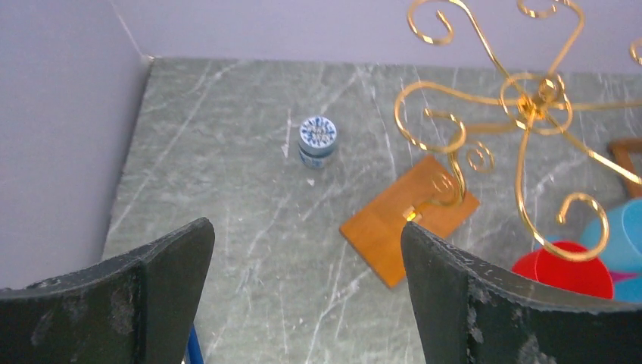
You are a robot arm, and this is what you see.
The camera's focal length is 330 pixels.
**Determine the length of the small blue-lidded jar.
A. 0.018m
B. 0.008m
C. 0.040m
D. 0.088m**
D

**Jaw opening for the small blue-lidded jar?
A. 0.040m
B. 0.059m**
B

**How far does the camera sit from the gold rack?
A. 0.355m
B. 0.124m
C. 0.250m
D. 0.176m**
C

